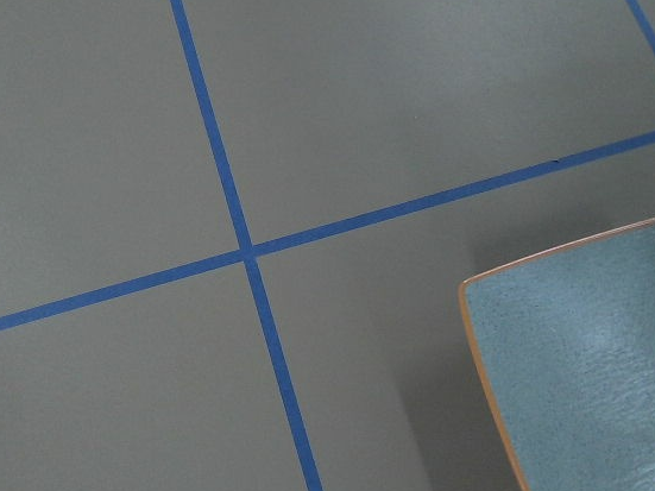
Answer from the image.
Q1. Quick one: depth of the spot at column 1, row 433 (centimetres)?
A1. approximately 38.9 cm

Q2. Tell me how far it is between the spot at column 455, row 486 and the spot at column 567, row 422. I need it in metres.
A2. approximately 0.092 m

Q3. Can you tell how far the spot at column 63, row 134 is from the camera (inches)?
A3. approximately 17.9 in

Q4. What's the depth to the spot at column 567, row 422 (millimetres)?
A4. approximately 370 mm

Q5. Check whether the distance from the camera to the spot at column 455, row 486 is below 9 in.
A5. no

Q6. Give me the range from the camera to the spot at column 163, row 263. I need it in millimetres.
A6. approximately 430 mm

